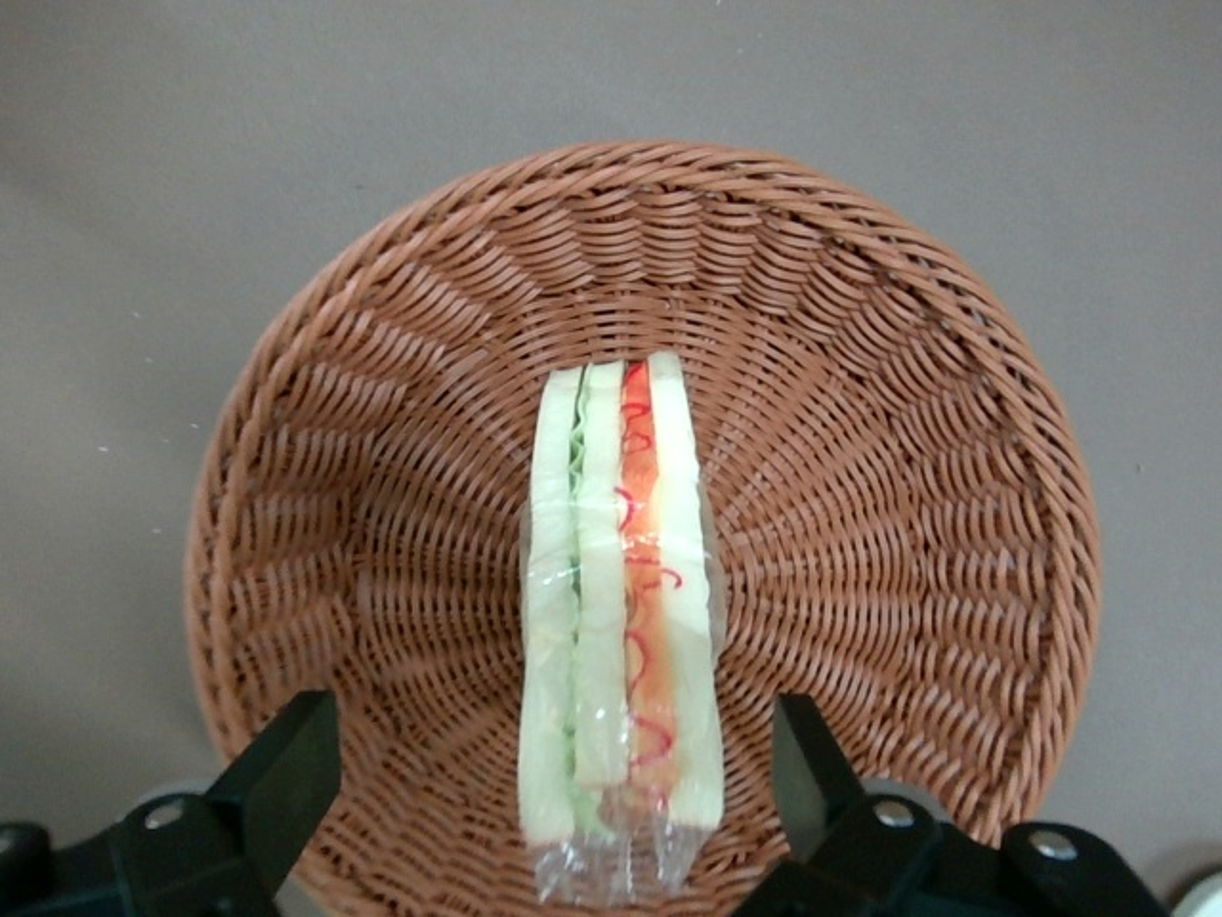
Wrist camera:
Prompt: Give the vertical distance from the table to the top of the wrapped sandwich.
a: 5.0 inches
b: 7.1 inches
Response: a

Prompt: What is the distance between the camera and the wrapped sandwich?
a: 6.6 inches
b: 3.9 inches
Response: a

